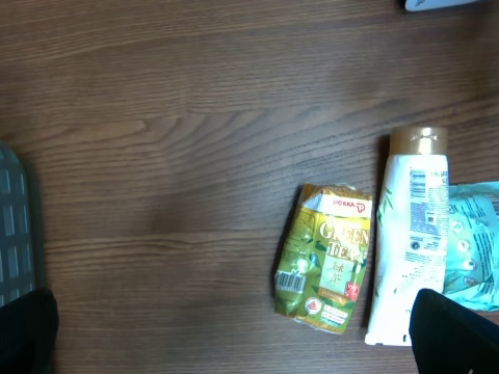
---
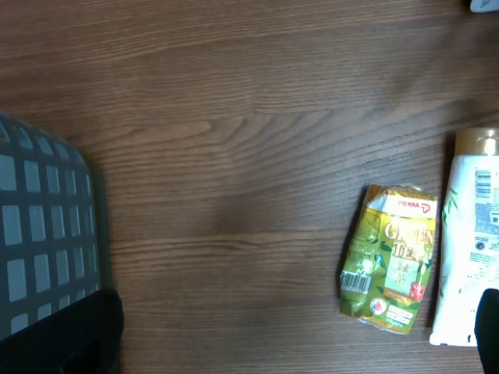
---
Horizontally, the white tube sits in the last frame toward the right.
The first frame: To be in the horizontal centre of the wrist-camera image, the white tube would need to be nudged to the left.
